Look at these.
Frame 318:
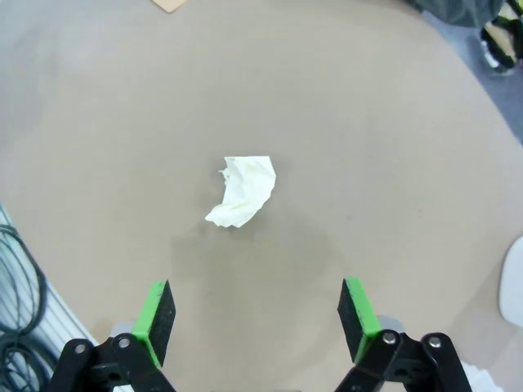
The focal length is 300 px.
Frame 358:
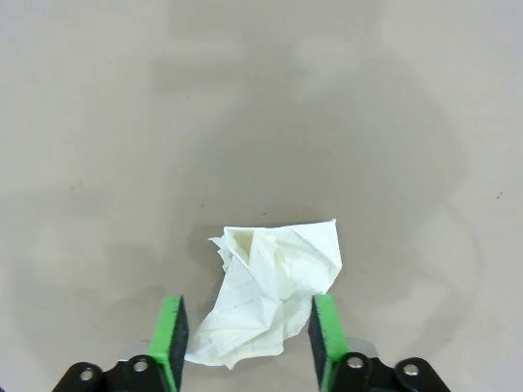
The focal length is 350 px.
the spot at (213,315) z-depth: 0.144 m.
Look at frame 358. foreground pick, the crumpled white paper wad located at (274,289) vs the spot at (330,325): The spot at (330,325).
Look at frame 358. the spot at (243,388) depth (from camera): 0.180 m.
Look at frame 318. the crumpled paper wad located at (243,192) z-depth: 0.283 m.
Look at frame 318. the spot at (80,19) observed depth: 0.289 m.
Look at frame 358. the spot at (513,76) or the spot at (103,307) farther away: The spot at (103,307).
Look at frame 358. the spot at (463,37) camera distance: 0.116 m.
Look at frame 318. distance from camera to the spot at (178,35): 0.293 m.
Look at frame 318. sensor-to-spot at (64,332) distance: 0.433 m.
